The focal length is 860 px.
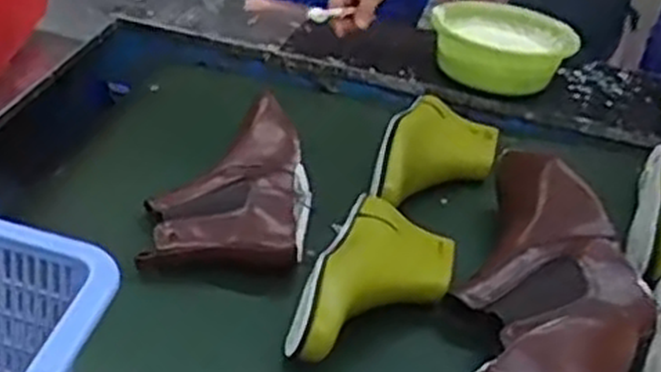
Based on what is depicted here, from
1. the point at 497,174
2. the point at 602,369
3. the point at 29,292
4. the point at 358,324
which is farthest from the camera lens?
the point at 497,174

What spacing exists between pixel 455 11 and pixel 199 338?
65.9 cm

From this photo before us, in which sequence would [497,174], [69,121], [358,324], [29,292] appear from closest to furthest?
[29,292] → [358,324] → [497,174] → [69,121]

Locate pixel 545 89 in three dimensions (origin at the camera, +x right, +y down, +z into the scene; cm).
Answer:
(29.6, -13.4, 124.7)

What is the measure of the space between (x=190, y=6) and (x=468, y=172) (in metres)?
0.528

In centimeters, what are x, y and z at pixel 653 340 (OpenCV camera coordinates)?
(28.1, 13.6, 79.2)

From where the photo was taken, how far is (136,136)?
118.9 centimetres

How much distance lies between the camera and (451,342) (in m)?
0.804

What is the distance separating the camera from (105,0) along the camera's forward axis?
1.311 m

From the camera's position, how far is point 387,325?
31.83 inches

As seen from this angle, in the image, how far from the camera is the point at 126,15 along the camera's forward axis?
1273 millimetres

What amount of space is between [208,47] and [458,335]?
616 millimetres

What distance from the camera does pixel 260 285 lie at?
828mm

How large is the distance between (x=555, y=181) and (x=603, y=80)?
0.447 metres

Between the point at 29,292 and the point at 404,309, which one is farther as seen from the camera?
the point at 404,309

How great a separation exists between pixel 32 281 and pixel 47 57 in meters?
0.648

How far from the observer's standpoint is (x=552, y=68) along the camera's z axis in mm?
1201

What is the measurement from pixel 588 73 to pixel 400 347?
0.682m

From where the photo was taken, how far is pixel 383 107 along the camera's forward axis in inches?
46.70

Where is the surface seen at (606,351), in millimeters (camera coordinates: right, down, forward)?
(224, 136, 734)

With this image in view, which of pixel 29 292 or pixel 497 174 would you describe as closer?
pixel 29 292

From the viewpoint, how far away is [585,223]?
0.854m

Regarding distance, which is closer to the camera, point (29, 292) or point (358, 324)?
point (29, 292)
